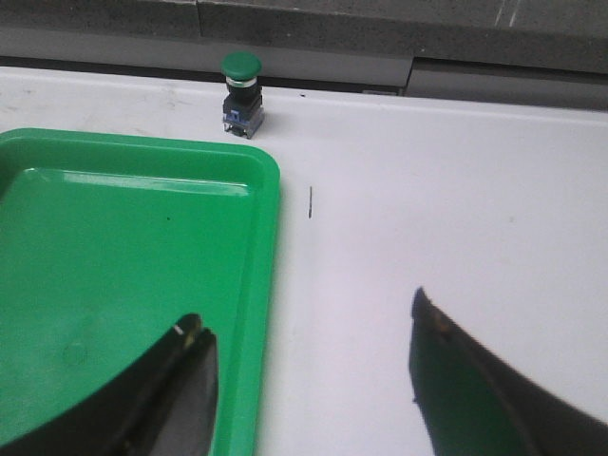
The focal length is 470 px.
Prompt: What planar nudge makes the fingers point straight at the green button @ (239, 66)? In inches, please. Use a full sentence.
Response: Lining up the fingers on the green button @ (239, 66) means moving them 2.4 inches to the left and 2.0 inches up.

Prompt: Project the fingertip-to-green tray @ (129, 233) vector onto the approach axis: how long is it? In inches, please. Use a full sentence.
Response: Along the gripper's pointing direction, the green tray @ (129, 233) lies ahead of the fingertips by 10.3 inches.

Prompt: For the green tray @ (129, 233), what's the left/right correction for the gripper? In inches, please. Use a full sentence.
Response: Measured sideways from the fingers, the position of the green tray @ (129, 233) is 5.8 inches to the left.

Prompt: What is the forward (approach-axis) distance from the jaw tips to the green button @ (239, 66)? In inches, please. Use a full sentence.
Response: The fingertips would draw even with the green button @ (239, 66) after a forward move of 13.7 inches.

